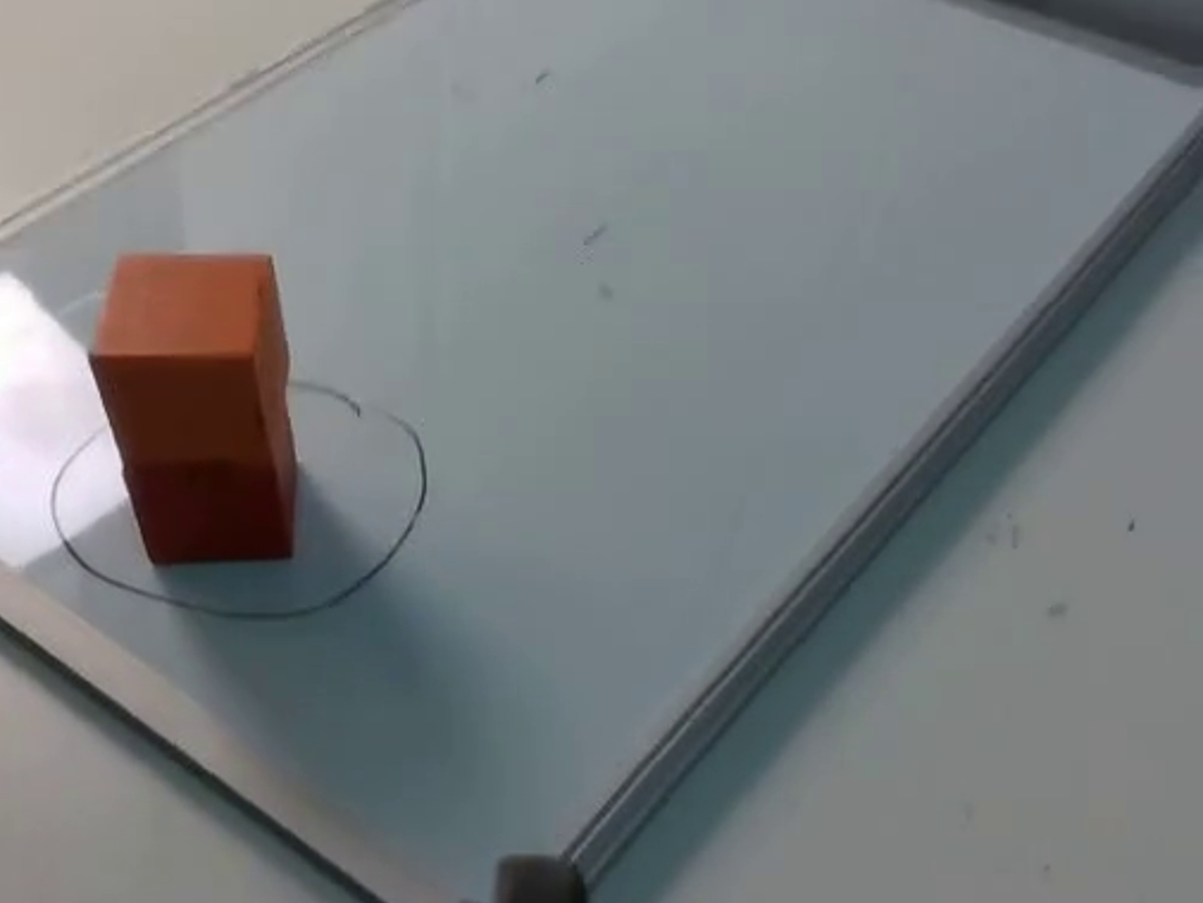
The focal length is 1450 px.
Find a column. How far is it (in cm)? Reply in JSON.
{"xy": [198, 406], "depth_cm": 44.6}
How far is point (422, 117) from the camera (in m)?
0.695
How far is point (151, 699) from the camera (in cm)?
47.2
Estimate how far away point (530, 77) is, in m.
0.715
